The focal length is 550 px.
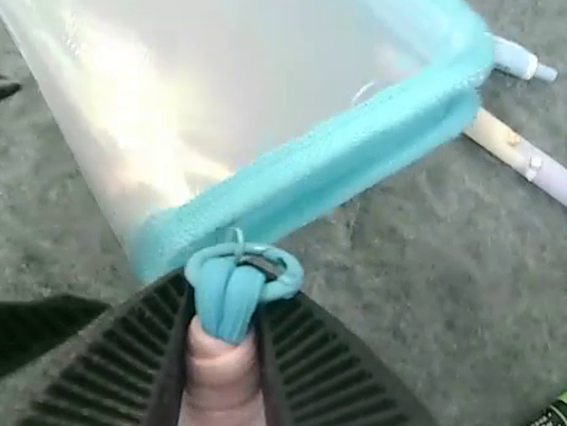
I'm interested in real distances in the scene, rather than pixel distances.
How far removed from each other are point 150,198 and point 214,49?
65 millimetres

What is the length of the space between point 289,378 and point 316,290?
0.405 ft

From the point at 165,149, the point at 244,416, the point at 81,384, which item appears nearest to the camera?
the point at 81,384

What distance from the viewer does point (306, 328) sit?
0.111 m

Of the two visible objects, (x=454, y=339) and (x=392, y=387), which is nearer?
(x=392, y=387)

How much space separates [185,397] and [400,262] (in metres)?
0.126

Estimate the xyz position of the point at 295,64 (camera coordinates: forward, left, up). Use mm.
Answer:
(220, -5, 60)

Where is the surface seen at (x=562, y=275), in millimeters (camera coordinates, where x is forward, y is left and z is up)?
(231, -114, -25)

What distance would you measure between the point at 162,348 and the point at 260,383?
0.024 m

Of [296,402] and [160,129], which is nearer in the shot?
[296,402]

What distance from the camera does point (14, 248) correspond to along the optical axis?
8.42 inches

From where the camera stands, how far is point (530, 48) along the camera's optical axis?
0.253 metres

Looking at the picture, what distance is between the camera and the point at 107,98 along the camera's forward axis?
0.218 meters

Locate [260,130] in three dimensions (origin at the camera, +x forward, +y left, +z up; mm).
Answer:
(219, 9, 33)

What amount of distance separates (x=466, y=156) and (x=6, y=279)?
19.3cm

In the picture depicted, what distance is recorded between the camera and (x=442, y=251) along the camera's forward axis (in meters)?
0.228

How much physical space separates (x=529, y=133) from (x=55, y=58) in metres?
0.203

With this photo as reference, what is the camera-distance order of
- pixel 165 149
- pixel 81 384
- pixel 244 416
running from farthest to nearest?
pixel 165 149 → pixel 244 416 → pixel 81 384

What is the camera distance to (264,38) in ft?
0.727

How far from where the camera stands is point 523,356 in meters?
0.223

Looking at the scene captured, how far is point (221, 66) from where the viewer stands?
8.54 inches

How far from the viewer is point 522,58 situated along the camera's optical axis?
0.810 ft
